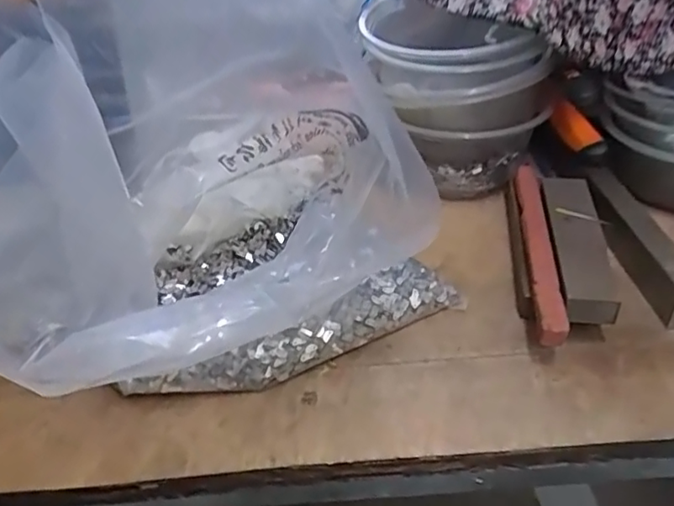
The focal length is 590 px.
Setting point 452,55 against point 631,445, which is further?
point 452,55

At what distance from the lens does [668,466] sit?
0.29 m

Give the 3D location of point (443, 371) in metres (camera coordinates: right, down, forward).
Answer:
(0.051, 0.057, 0.281)

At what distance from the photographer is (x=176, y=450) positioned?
25.4 centimetres

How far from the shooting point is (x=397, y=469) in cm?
24.9

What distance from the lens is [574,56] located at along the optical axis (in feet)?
1.07

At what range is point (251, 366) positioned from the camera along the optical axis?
0.27m

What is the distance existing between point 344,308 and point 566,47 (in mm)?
185

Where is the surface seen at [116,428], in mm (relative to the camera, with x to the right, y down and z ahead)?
(-99, 79, 265)

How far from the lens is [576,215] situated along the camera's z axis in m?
0.32

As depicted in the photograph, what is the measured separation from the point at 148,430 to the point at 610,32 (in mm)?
322

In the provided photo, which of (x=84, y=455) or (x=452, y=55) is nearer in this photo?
(x=84, y=455)

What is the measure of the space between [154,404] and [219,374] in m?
0.03

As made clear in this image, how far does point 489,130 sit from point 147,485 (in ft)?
0.82

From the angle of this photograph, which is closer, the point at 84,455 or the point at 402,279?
the point at 84,455

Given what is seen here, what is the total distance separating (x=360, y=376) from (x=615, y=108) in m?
0.22

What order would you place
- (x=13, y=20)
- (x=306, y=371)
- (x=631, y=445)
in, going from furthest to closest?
1. (x=13, y=20)
2. (x=306, y=371)
3. (x=631, y=445)

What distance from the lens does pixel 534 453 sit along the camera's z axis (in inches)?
9.70

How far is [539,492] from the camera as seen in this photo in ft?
0.98

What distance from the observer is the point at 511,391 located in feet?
0.89

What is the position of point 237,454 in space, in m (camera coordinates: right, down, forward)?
(-0.042, 0.085, 0.250)

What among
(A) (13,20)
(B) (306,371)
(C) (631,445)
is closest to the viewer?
(C) (631,445)

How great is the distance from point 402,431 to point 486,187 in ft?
0.62
